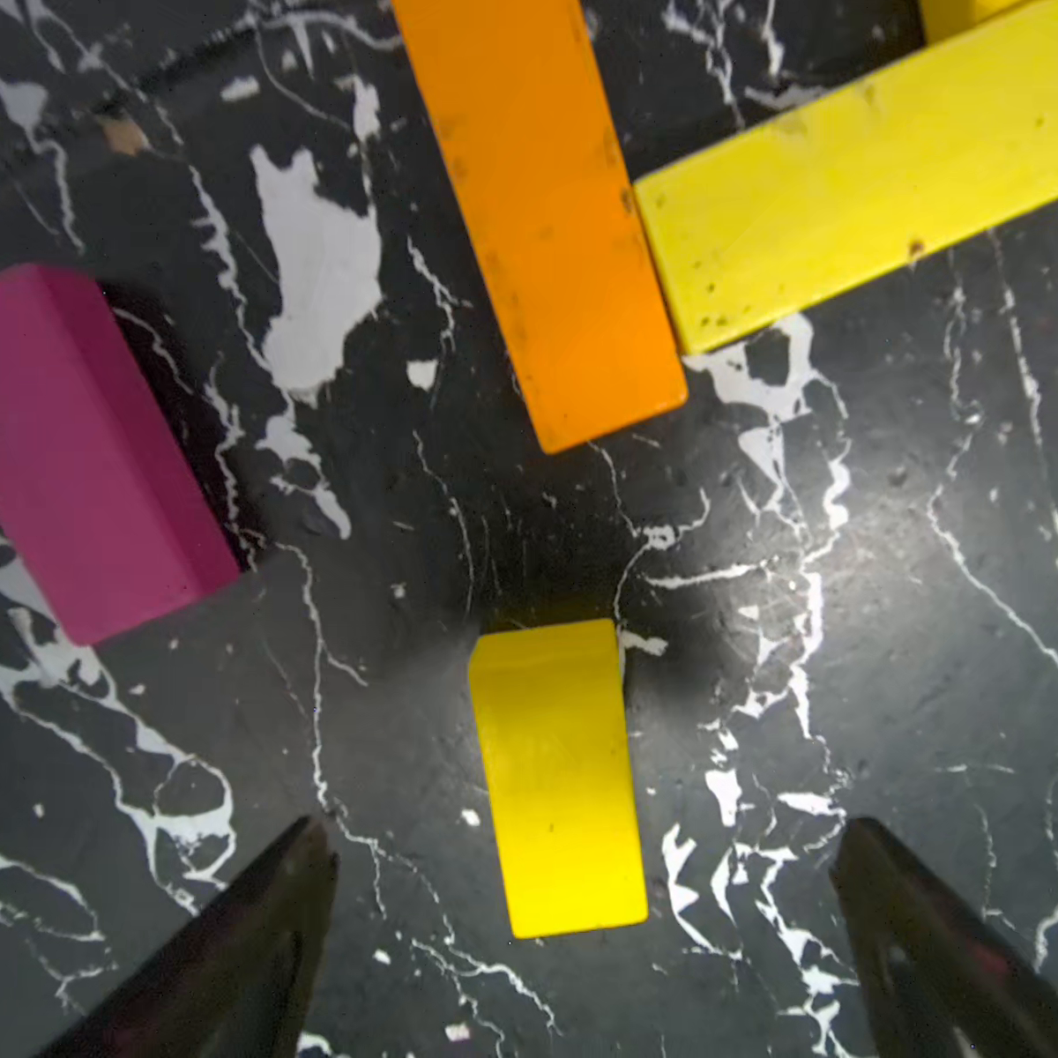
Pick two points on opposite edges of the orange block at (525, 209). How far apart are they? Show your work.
Real span: about 2.8 cm
Edges: (467, 228), (627, 177)
Span in pixels = sqrt((627 - 467)^2 + (228 - 177)^2) = 168 px
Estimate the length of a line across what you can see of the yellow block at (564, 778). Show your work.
Real span: about 2.7 cm
Edges: (489, 789), (629, 770)
Span in pixels = sqrt((629 - 489)^2 + (789 - 770)^2) = 141 px
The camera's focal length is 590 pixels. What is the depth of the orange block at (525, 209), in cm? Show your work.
Distance from the camera = focal length * real span / span in pixels = 590 * 2.8 / 168 = 9.8 cm
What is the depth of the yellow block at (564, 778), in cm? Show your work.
Distance from the camera = focal length * real span / span in pixels = 590 * 2.7 / 141 = 11.3 cm
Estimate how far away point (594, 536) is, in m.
0.12
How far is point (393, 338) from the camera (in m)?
0.12
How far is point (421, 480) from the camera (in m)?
0.12
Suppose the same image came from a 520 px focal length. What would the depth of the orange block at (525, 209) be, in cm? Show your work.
Distance from the camera = focal length * real span / span in pixels = 520 * 2.8 / 168 = 8.7 cm
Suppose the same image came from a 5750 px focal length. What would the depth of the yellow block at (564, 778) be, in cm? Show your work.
Distance from the camera = focal length * real span / span in pixels = 5750 * 2.7 / 141 = 110.1 cm
